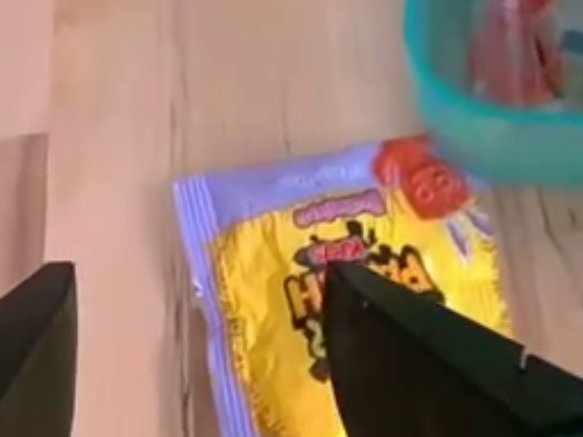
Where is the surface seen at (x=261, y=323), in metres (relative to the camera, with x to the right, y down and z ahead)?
(-0.008, 0.026, 0.192)

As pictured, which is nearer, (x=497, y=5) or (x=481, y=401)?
(x=481, y=401)

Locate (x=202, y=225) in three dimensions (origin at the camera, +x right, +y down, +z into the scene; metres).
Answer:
(-0.025, 0.002, 0.203)

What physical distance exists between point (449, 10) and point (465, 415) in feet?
0.49

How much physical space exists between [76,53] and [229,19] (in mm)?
51

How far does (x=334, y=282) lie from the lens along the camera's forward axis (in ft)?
0.34

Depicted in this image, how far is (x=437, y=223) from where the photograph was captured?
0.20 m

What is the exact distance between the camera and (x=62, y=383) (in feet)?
0.28

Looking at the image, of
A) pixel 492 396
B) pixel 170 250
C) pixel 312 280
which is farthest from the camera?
pixel 170 250

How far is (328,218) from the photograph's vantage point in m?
0.20

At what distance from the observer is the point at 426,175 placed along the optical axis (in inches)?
8.11

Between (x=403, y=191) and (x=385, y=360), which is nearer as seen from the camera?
(x=385, y=360)

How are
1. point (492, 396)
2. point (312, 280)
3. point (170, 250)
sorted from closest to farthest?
point (492, 396) → point (312, 280) → point (170, 250)

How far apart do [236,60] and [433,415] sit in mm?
160

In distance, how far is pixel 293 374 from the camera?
184mm

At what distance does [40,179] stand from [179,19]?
6.7 cm

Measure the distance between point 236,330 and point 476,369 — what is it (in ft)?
0.40

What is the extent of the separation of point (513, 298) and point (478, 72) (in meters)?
0.06

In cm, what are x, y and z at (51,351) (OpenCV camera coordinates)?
(-2.7, 1.5, 8.0)

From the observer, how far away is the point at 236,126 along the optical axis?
0.713ft

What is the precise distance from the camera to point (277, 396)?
7.25 inches

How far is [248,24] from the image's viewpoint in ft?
0.73

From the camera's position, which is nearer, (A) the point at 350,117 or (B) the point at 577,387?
(B) the point at 577,387
